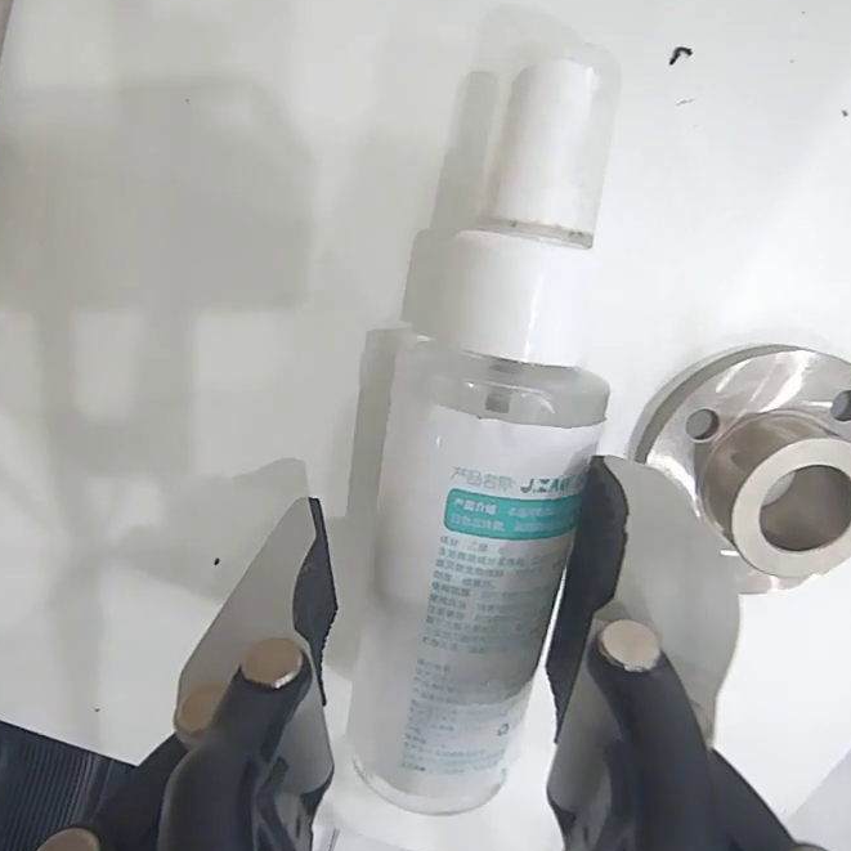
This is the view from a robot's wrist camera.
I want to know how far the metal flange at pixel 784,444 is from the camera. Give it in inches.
Around 4 in.
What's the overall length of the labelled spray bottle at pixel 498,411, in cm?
Around 13 cm.
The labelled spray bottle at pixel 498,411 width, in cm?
Around 4 cm.
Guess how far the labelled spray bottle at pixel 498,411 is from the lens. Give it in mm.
Around 97 mm.
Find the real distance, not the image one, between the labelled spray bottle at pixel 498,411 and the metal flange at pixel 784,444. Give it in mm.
Around 57 mm.
